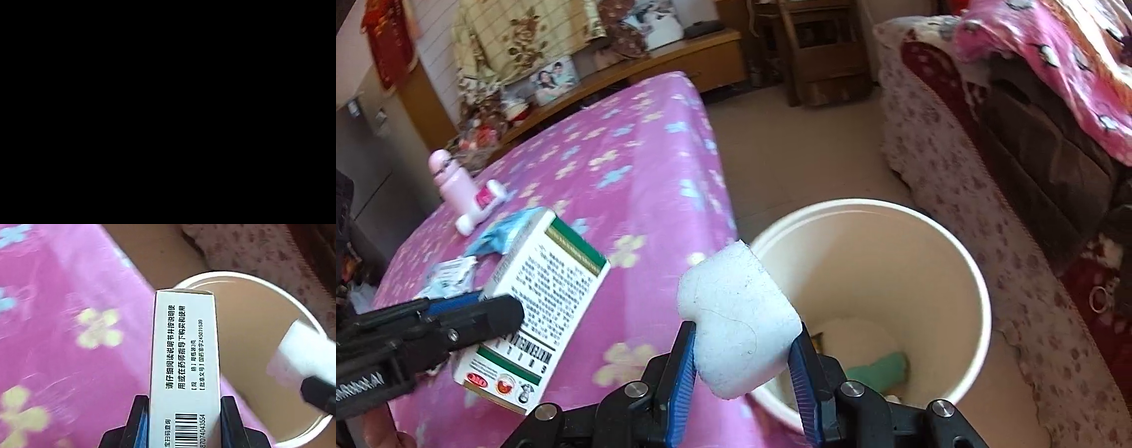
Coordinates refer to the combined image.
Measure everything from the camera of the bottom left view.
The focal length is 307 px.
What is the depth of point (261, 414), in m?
0.56
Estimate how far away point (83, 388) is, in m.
0.20
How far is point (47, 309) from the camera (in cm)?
22.9
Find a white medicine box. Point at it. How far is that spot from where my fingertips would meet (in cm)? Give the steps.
Where the fingertips would meet: at (183, 413), depth ≈ 13.1 cm
White medicine box: at (185, 406), depth ≈ 11.0 cm
Ahead = object depth - fingertip depth = 11.0 - 13.1 = -2.1 cm
Right of the fingertips ≈ 0.1 cm
Down from the fingertips ≈ -0.8 cm
Straight-line distance = √(ahead² + right² + down²) = √((-2.1)² + 0.1² + (-0.8)²) = 2.2 cm
